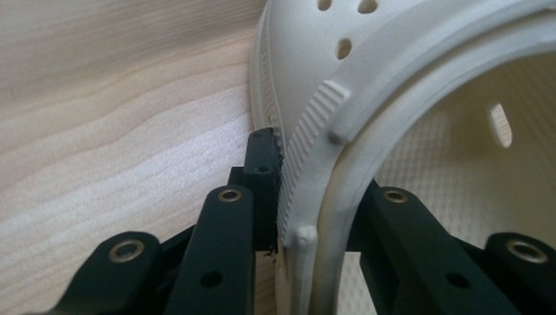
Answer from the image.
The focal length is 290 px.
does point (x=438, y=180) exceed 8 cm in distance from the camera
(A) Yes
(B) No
(A) Yes
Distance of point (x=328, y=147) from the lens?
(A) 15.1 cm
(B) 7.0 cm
(B) 7.0 cm
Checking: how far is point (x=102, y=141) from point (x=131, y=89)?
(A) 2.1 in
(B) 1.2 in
(B) 1.2 in
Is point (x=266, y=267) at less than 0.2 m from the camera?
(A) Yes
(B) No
(A) Yes
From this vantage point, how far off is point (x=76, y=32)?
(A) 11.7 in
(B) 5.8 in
(B) 5.8 in
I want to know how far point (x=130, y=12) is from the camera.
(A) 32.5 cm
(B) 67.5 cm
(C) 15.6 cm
(C) 15.6 cm
